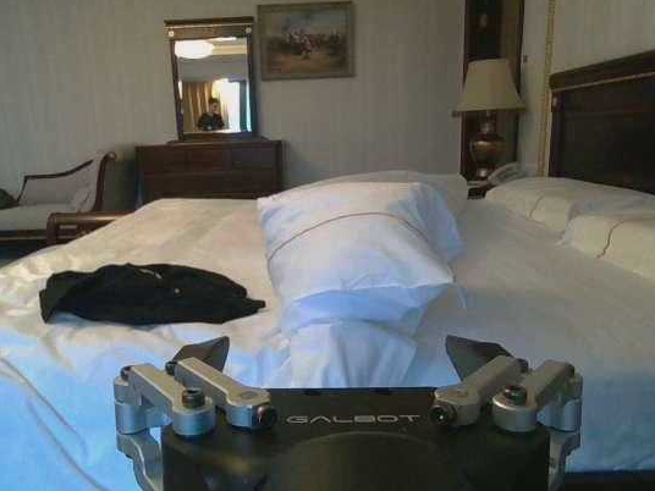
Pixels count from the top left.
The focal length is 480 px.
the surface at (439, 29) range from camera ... 395.3 cm.
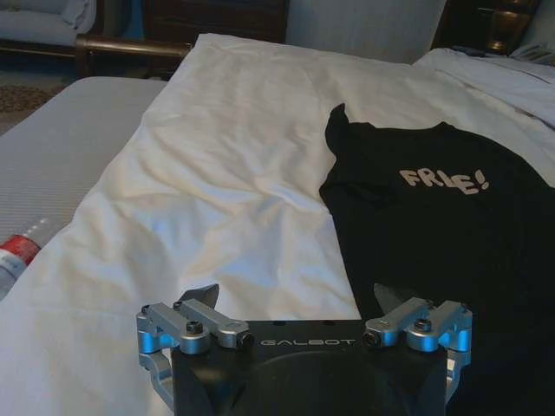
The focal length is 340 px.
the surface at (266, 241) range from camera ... 43.5 cm.
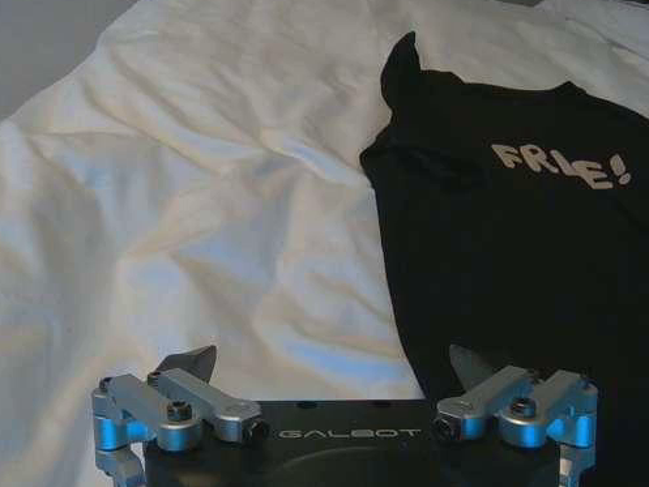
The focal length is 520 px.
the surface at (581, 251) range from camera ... 46.4 cm.
